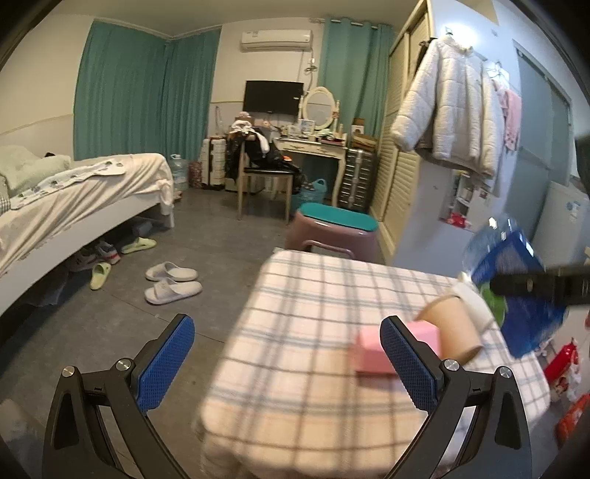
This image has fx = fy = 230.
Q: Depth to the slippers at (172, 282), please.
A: Approximately 103 centimeters.
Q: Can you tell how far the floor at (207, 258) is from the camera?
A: Approximately 135 centimeters.
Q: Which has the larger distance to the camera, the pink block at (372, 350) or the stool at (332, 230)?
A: The stool.
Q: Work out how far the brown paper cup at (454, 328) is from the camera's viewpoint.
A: Approximately 21 centimeters.
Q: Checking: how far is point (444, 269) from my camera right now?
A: Approximately 126 centimeters.
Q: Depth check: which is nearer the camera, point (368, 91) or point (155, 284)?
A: Point (155, 284).
